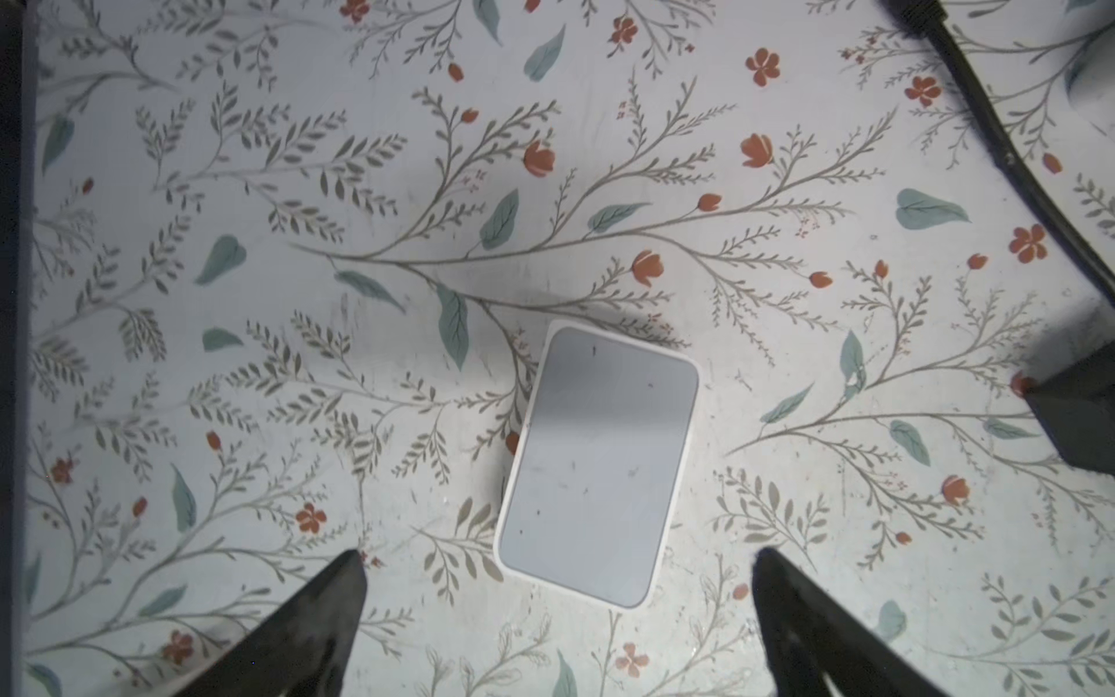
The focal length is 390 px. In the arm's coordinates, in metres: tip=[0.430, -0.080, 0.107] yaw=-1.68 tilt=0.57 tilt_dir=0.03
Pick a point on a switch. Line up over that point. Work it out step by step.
Switch: pixel (597, 464)
Spot straight below the gripper: (567, 495)
Error right in the image: about 0.013 m
Error up in the image: about 0.012 m
Image right, in the arm's axes = (cos(yaw), sin(yaw)) = (cos(-1.68), sin(-1.68)) = (-0.109, -0.994)
Image up, in the arm's axes = (-sin(yaw), cos(yaw)) = (0.994, -0.109)
Move = error right * image right + error up * image up = 0.013 * (-0.109, -0.994) + 0.012 * (0.994, -0.109) = (0.011, -0.014) m
Goal = tip + move = (0.430, -0.080) + (0.011, -0.014) = (0.441, -0.094) m
Length of the move = sqrt(0.011^2 + (-0.014)^2) = 0.018 m
Lined up before moving (within 0.02 m)? 0.018 < 0.02, so yes
